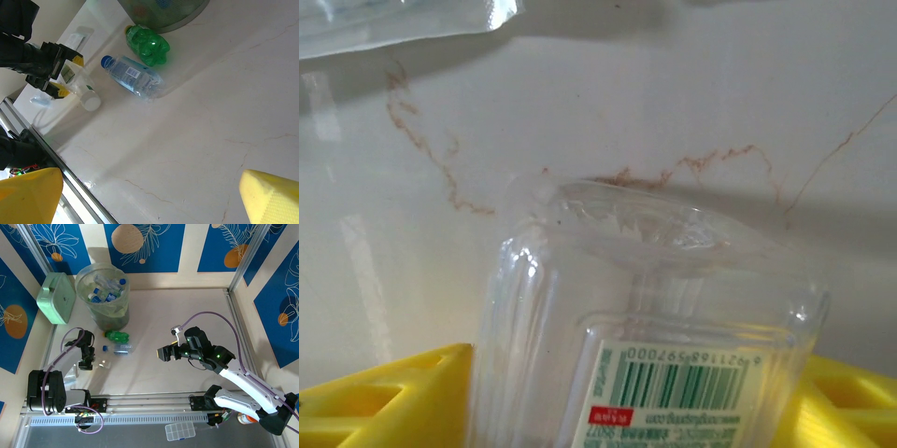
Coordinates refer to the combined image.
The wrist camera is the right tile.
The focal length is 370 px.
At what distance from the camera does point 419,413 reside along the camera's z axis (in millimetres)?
67

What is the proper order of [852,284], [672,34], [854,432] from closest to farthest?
[854,432] → [672,34] → [852,284]

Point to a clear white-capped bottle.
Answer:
(644, 327)

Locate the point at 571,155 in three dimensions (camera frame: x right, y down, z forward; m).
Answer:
(-0.007, -0.018, 0.096)

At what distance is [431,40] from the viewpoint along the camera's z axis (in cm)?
8.2

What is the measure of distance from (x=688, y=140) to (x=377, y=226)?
0.277 feet

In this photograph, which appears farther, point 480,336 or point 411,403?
point 480,336

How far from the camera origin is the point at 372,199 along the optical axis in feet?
0.295

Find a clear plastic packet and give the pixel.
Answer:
[394, 19]

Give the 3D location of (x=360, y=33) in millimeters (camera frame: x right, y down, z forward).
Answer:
(-50, -40, 76)

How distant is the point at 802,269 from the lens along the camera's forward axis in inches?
4.77

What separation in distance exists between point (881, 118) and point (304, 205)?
161mm

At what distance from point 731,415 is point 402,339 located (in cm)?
8.7

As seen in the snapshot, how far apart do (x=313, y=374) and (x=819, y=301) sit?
15.8 centimetres

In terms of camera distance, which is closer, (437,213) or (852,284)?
(437,213)

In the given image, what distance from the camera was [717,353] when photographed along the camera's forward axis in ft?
0.200

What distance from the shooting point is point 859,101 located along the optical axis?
4.24 inches

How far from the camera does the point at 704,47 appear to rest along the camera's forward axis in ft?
0.310

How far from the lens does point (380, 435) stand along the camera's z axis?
5.6 centimetres
